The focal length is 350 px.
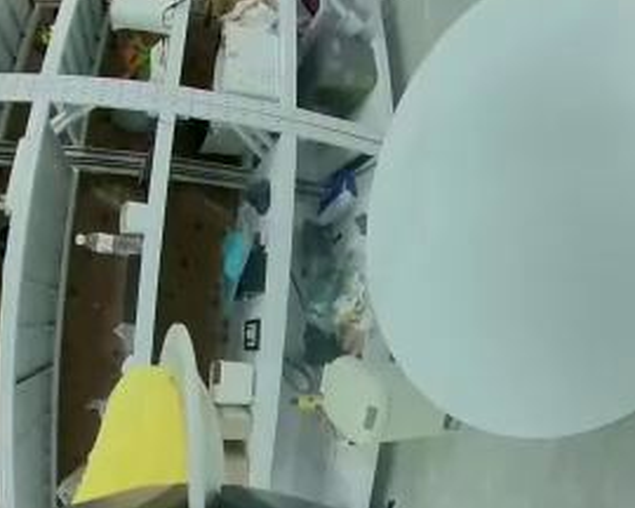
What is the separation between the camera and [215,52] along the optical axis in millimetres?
1814

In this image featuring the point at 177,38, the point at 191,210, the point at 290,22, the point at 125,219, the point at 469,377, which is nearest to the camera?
the point at 469,377

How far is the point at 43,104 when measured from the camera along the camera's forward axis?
2.873 feet

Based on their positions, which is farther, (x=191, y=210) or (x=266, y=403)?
(x=191, y=210)

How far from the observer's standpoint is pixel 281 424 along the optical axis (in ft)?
5.25

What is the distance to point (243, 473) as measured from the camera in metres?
1.03

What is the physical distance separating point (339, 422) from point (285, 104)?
106.4cm

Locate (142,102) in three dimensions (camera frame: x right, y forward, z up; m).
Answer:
(-0.527, 1.021, 0.508)

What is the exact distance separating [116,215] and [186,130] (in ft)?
1.80

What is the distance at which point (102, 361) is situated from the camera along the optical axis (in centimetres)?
135.9

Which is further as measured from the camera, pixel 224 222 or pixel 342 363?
pixel 224 222

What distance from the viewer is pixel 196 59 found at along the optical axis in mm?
1763

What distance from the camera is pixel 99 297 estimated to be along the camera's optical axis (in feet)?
4.60

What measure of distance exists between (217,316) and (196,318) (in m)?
0.10

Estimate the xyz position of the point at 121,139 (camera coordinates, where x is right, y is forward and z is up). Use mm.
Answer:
(-908, 1527, 588)

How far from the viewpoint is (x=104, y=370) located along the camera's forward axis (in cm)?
135.7

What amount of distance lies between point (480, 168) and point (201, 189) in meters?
1.49

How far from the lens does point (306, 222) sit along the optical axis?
1733mm

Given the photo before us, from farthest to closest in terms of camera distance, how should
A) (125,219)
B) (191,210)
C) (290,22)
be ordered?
1. (191,210)
2. (290,22)
3. (125,219)

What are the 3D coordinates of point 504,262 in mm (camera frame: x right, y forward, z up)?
(191, 366, -4)

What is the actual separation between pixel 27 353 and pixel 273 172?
3.571 feet

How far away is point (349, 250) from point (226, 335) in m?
0.70
